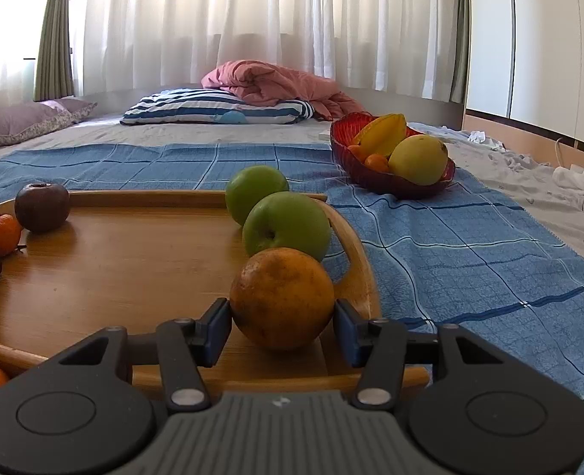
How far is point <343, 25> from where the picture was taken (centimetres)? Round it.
136 centimetres.
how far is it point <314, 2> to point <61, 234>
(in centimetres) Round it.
161 centimetres.
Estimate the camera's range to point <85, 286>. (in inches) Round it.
8 inches.
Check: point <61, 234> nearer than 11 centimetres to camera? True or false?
False.
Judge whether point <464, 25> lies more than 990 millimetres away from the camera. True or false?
True.
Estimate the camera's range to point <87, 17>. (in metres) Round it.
1.15 metres.
